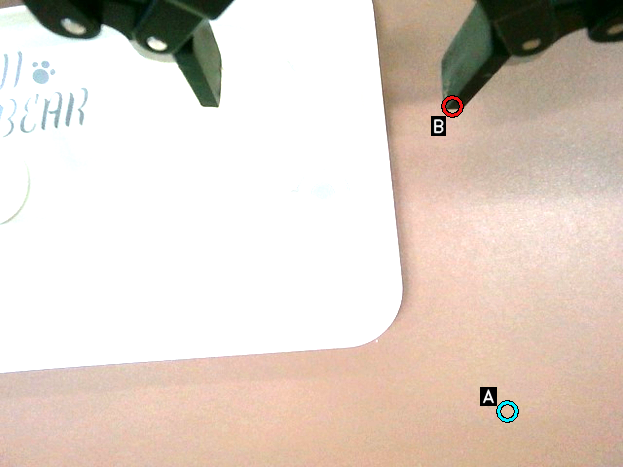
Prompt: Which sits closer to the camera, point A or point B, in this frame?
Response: Point B

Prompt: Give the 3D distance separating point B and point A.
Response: Approximately 18 cm

